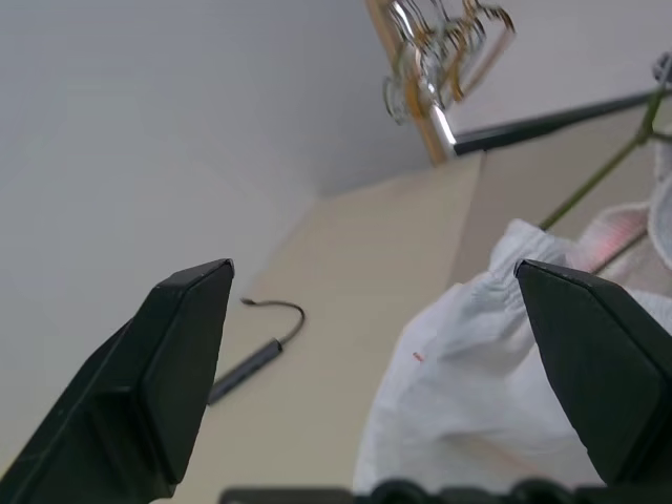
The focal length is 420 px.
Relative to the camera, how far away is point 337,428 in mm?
390

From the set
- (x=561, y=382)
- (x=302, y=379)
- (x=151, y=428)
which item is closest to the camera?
(x=151, y=428)

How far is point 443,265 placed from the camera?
1.756ft

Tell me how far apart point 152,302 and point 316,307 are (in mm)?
530

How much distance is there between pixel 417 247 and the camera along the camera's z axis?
604 mm

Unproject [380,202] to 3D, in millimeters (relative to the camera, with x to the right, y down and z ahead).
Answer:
(88, -100, 812)

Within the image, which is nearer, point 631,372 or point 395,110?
point 631,372

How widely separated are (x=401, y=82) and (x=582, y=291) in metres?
0.653

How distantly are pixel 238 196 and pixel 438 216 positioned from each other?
34.6cm

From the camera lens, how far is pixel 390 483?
0.050m

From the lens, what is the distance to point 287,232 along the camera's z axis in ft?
2.710

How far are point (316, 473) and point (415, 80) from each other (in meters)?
0.561

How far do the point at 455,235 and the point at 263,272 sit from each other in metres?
0.352

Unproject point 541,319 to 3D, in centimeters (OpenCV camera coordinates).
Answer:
(4.8, 1.6, 9.7)

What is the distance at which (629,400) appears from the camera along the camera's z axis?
6.6 centimetres

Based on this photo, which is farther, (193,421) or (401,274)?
(401,274)

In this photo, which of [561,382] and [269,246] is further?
[269,246]

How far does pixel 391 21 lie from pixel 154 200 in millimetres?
489

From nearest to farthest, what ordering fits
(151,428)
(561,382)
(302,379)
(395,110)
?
(151,428)
(561,382)
(302,379)
(395,110)

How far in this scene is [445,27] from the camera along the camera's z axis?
0.691 metres

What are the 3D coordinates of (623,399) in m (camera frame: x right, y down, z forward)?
(0.047, 0.024, 0.068)

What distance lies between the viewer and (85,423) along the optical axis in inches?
2.31

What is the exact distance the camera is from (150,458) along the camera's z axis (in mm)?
68
